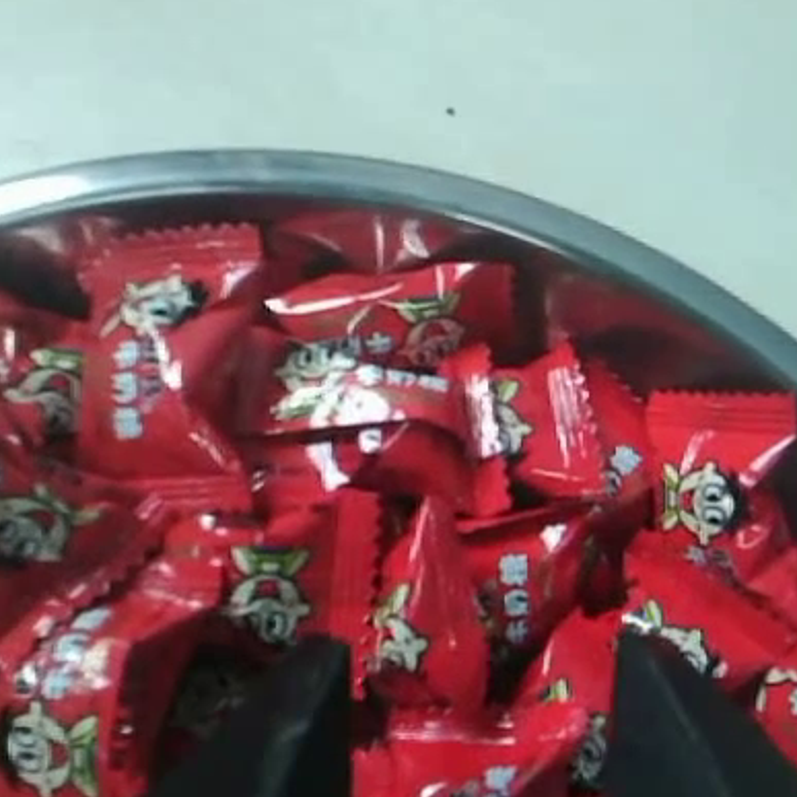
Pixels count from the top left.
Euclidean distance, fingertips → the red candy near 423,649, in cm? Number only. Answer: 2.3
